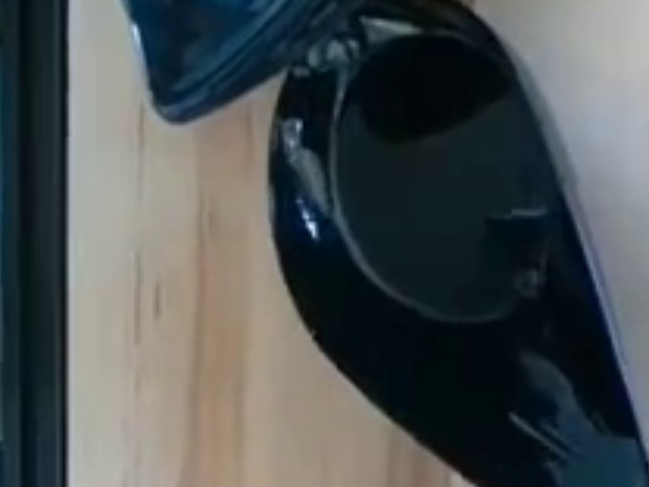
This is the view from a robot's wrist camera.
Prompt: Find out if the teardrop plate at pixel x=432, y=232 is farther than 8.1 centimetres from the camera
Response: yes

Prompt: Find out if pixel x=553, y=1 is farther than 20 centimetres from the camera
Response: no

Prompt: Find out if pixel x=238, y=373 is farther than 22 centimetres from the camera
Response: no

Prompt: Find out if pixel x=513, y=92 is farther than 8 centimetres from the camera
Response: yes

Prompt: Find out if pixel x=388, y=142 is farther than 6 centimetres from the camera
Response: yes

